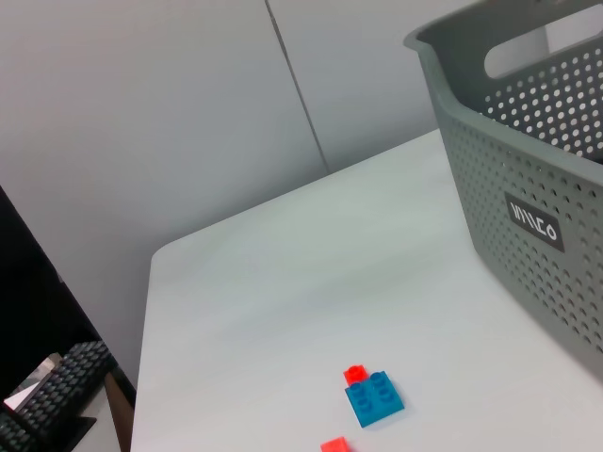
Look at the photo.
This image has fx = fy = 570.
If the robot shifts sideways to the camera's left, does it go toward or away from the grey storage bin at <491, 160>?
away from
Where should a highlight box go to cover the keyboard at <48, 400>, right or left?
left
